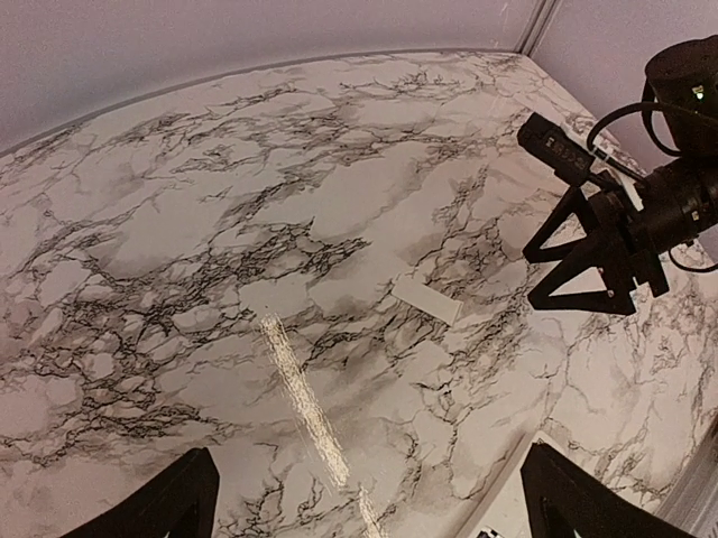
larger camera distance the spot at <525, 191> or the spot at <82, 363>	The spot at <525, 191>.
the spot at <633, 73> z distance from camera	0.51 meters.
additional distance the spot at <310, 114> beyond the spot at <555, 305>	0.17 meters.
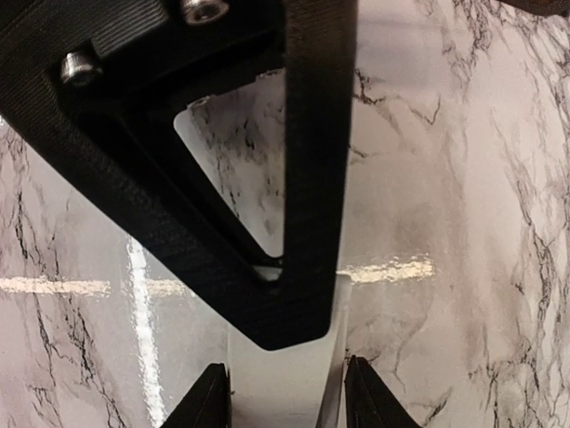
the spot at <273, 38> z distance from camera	0.06 meters.
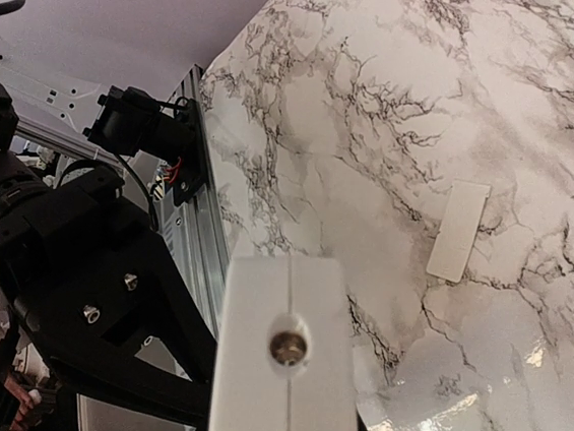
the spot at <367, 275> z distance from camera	0.23 meters.
